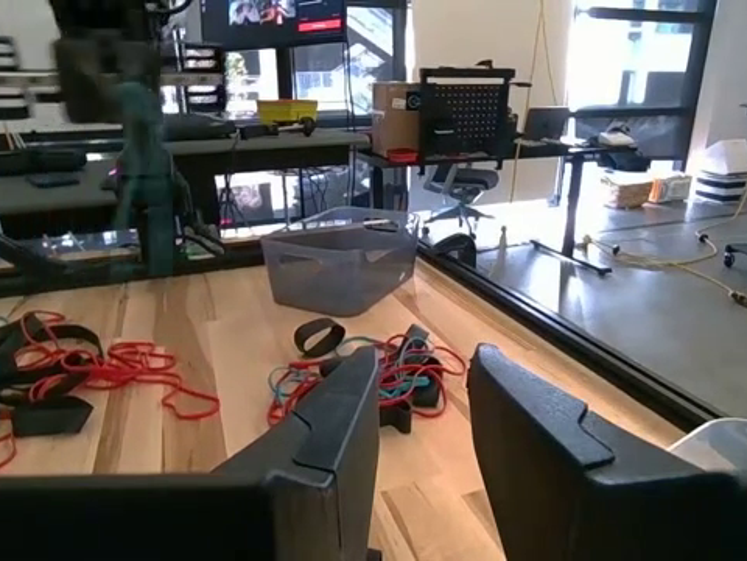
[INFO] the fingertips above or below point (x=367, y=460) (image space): above
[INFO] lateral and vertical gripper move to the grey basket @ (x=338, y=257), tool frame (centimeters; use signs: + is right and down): -5.8, 11.0
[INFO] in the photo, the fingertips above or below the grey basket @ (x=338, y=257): below
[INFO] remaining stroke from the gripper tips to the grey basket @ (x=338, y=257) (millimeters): 424
